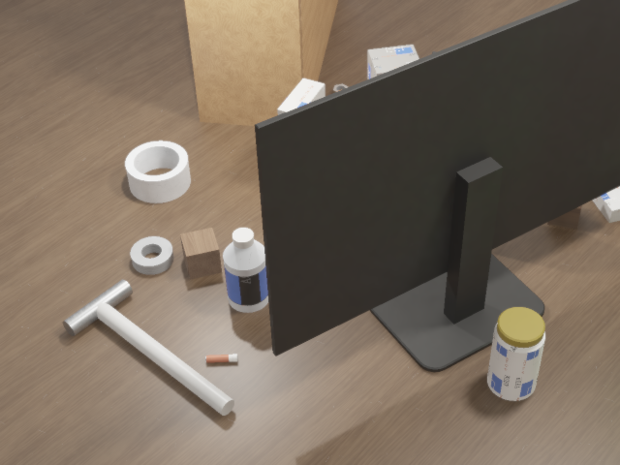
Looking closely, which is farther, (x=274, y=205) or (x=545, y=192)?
(x=545, y=192)

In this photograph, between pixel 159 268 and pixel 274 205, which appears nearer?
pixel 274 205

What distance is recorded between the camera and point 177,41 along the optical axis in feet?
6.796

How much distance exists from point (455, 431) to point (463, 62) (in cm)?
49.0

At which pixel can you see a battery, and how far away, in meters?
(221, 358), 1.476 meters

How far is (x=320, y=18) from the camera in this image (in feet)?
6.303

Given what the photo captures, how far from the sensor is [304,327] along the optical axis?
136.2 centimetres

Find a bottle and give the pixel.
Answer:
(245, 272)

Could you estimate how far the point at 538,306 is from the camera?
153.0cm

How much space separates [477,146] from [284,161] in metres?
0.299

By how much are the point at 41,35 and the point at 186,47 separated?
0.301 meters

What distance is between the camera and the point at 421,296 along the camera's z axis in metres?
1.549

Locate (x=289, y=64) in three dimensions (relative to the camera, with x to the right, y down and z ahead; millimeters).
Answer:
(-35, -283, 1766)

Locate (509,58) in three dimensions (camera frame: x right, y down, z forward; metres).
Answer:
(0.239, -0.209, 1.262)

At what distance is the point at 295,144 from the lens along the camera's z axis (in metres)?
1.151

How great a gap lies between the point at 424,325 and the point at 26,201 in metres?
0.700

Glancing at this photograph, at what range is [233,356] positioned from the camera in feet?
4.844

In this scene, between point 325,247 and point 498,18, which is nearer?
point 325,247

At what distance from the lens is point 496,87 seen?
1282 mm
